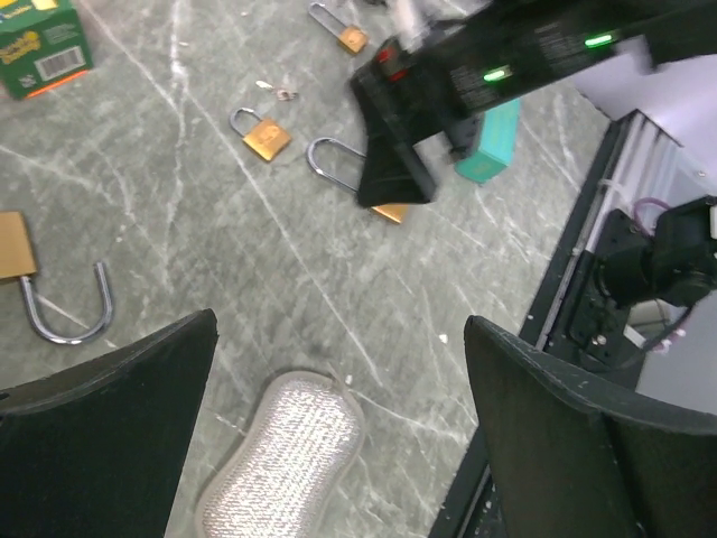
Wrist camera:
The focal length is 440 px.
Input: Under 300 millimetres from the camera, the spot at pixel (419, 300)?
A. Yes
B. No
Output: B. No
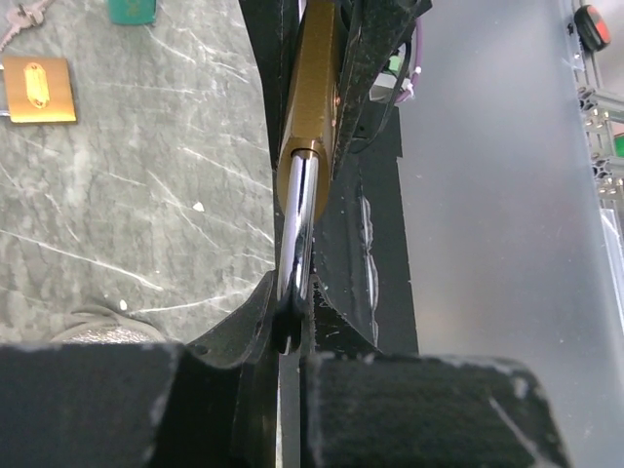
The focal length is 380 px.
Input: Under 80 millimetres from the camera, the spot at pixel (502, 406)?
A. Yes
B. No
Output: A. Yes
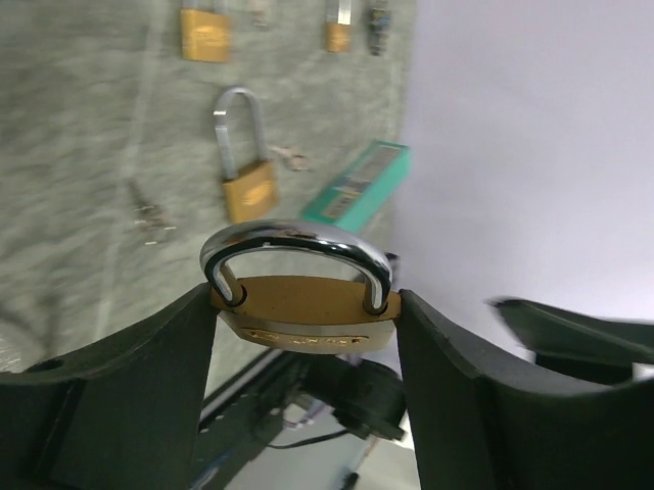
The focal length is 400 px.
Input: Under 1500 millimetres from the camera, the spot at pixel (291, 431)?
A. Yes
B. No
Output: A. Yes
